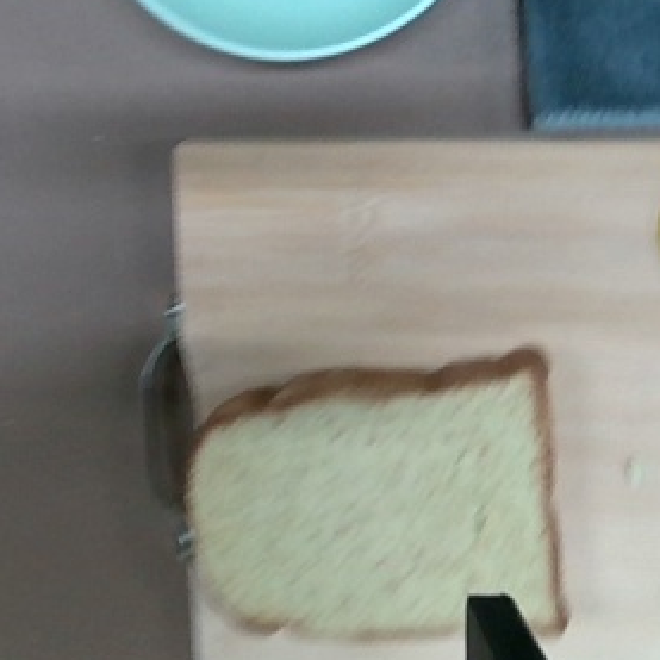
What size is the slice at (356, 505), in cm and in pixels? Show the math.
Physical span ~ 14.0 cm
Edge pixels: (191, 519), (552, 490)
Apparent span = sqrt((552 - 191)**2 + (519 - 490)**2) = 362 px
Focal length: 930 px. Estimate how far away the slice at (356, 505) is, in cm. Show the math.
Depth = focal length * physical span / apparent span = 930 * 14.0 / 362 = 36.0 cm
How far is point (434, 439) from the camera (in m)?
0.34
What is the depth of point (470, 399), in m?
0.34
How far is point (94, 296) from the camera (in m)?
0.37
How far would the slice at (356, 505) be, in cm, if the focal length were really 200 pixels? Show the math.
Depth = focal length * physical span / apparent span = 200 * 14.0 / 362 = 7.7 cm
